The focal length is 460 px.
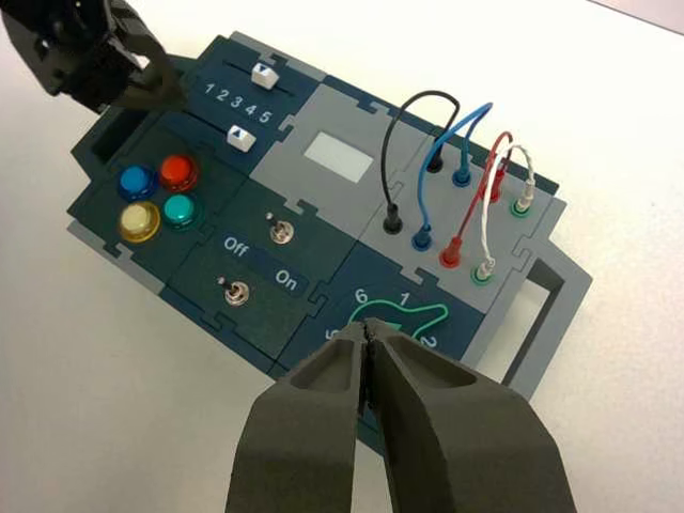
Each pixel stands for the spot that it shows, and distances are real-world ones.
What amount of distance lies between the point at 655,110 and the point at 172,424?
0.517 metres

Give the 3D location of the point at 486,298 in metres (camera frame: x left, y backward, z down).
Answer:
(-0.094, -0.296, 0.028)

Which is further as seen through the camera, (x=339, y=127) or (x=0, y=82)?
(x=0, y=82)

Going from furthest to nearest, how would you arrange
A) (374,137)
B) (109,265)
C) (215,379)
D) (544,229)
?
(109,265), (215,379), (374,137), (544,229)

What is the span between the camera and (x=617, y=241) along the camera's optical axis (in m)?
0.388

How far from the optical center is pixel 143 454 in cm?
36.9

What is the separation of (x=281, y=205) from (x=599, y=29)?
0.381 meters

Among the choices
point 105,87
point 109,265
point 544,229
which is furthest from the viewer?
point 109,265

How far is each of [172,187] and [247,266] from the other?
89 mm

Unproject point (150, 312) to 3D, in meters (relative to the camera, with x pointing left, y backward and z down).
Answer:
(0.173, -0.406, 0.051)

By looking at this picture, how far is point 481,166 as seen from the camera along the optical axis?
32.9 centimetres

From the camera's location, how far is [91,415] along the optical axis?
0.385m

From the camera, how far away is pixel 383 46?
0.477 meters

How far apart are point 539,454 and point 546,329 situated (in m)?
0.248

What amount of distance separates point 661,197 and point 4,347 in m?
0.608

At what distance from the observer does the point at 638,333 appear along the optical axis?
0.361 metres

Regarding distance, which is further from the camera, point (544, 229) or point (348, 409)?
point (544, 229)

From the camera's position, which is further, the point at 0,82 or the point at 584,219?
the point at 0,82

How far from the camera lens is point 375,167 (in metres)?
0.336

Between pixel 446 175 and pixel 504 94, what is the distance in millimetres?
176

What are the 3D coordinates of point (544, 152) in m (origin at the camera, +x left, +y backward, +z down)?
(-0.187, -0.421, -0.096)

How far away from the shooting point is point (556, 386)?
0.354m

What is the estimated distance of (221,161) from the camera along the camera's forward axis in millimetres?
350
